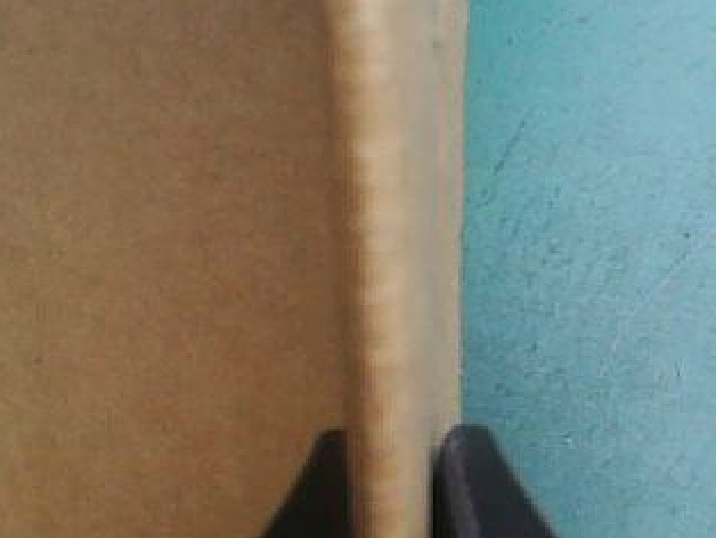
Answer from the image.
Prompt: Find the distance between the point at (124, 226) and the camera.
[A] 8.9 centimetres
[B] 17.6 centimetres
Response: [B]

Prompt: Camera distance of the point at (117, 511)?
[A] 10.0 centimetres
[B] 18.8 centimetres
Response: [B]

Prompt: Looking at this photo, what's the depth of the point at (596, 473)?
[A] 41.8 centimetres
[B] 12.7 centimetres
[C] 23.1 centimetres
Response: [A]

Prompt: Can you tell how far the point at (126, 131) is from the camera?
[A] 40.7 centimetres
[B] 17.1 centimetres
[C] 11.1 centimetres
[D] 26.4 centimetres
Response: [B]

Prompt: How much more distant than the point at (169, 167) is the point at (539, 397)?
[A] 40.2 centimetres
[B] 62.5 centimetres
[C] 25.8 centimetres
[D] 16.6 centimetres
Response: [C]

